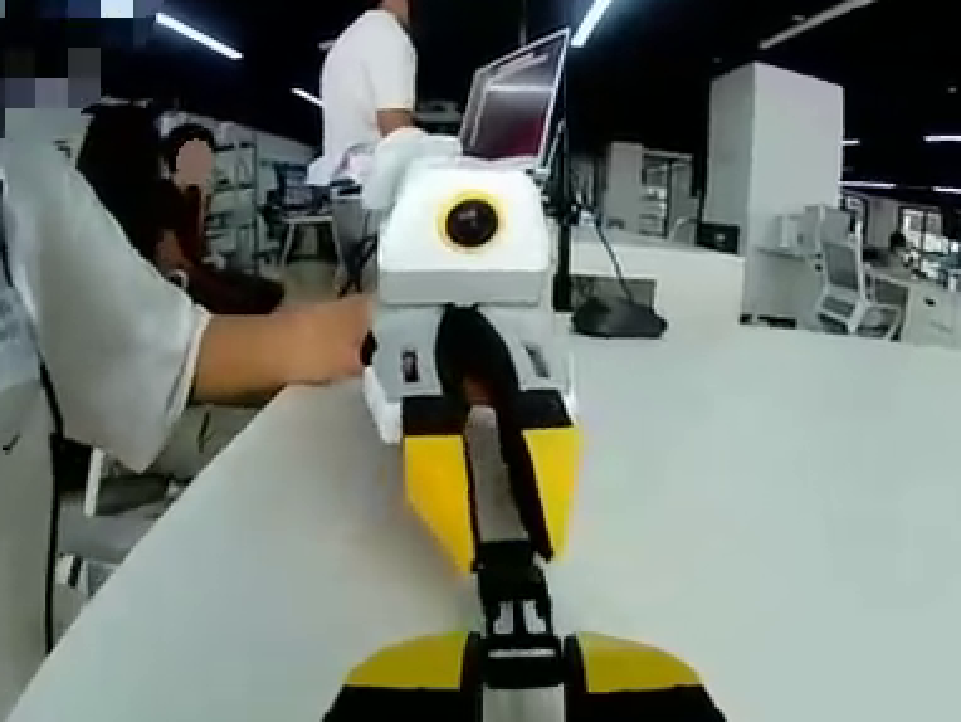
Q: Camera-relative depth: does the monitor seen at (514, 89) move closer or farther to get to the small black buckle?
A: closer
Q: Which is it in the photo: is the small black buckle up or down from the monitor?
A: down
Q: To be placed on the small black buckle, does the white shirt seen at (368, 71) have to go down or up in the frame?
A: down
